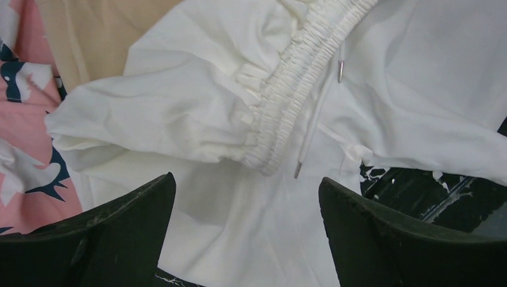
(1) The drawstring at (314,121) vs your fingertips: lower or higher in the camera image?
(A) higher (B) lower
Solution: A
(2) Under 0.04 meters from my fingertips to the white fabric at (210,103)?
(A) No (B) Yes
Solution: A
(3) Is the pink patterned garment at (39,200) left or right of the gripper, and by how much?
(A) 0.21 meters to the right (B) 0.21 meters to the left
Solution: B
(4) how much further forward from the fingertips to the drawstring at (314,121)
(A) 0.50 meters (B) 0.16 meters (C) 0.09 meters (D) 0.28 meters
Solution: C
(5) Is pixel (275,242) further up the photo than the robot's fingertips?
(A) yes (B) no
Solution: B
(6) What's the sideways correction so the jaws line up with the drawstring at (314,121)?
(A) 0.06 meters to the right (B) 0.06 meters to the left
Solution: A
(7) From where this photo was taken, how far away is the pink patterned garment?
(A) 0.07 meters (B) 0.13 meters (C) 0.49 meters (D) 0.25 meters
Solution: D
